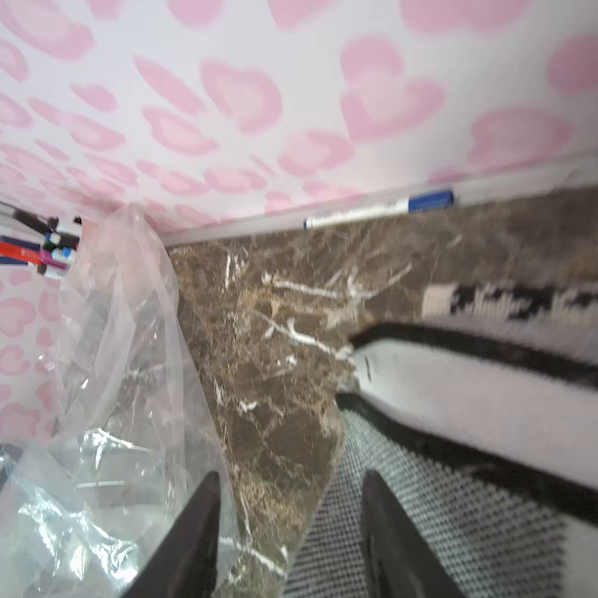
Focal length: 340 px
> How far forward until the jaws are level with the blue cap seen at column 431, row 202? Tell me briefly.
I'd say 7.9 inches.
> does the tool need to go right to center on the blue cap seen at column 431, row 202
yep
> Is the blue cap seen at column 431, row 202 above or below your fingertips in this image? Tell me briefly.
In the image, the blue cap seen at column 431, row 202 is above the fingertips.
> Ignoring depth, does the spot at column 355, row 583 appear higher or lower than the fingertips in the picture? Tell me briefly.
The spot at column 355, row 583 is lower in the picture.
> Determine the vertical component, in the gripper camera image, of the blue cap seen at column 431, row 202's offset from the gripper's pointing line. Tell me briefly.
A correction of 1.4 inches up.
